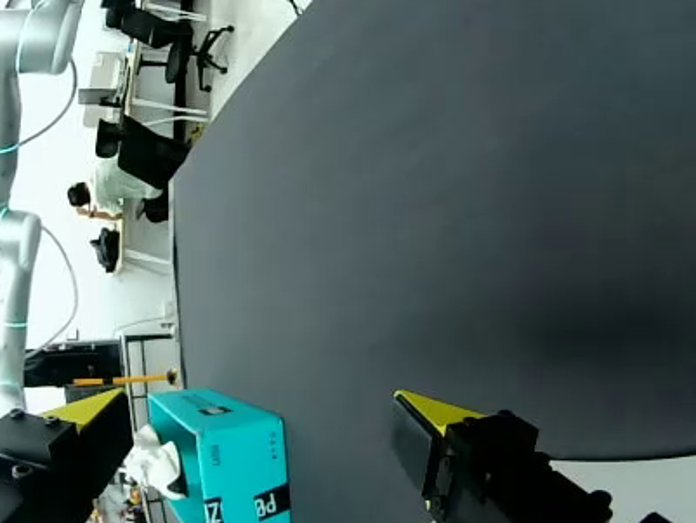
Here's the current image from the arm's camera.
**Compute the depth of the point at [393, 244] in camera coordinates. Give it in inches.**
16.5

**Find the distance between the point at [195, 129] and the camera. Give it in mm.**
3190

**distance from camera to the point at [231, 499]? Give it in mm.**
489

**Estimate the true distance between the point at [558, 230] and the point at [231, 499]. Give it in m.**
0.586

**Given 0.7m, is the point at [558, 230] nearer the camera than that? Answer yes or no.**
Yes

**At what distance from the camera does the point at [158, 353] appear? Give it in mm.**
2964

